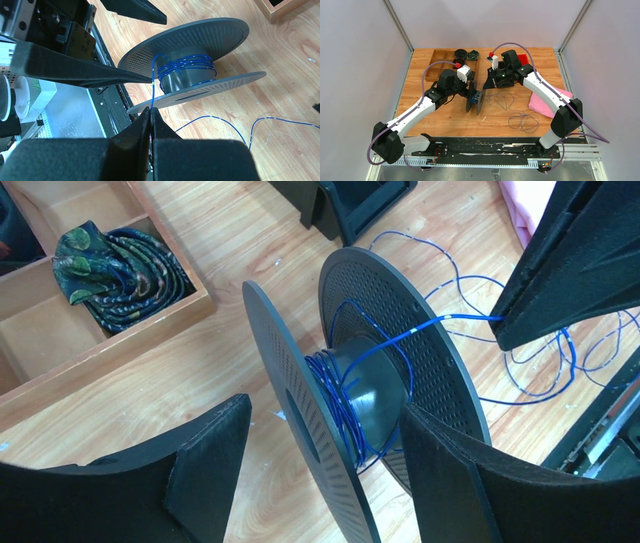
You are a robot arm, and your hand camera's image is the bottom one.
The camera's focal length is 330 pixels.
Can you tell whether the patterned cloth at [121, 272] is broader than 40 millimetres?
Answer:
yep
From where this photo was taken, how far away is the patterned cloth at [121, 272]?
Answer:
The depth is 255 millimetres.
